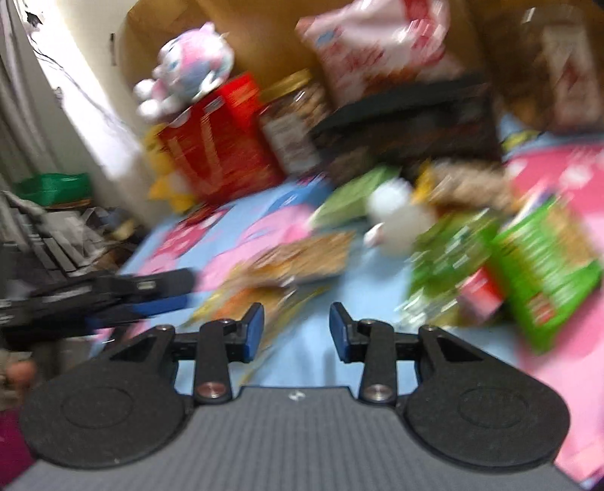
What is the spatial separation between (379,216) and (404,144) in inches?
3.11

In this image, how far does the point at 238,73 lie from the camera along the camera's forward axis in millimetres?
474

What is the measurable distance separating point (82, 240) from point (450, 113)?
1.02m

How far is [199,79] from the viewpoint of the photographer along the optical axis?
0.40 metres

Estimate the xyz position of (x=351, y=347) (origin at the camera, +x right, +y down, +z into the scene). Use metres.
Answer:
(0.019, 0.036, 0.091)

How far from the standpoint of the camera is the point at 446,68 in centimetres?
27.1

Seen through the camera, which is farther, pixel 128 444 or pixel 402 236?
pixel 402 236

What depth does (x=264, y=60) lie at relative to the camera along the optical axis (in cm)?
43.9

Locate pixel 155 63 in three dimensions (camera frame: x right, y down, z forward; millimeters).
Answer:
(-334, -428, 509)

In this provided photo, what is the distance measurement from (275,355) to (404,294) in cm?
10.2

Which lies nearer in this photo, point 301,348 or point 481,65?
point 301,348

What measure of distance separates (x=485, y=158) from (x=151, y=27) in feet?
2.29

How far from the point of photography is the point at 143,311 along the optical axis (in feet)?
0.55

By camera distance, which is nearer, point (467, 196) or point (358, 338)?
point (358, 338)

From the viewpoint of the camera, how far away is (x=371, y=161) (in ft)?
0.79

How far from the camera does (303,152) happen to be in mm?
397

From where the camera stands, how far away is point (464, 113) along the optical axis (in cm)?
17.2

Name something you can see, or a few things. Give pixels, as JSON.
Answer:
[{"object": "gold packet", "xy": [242, 306]}]
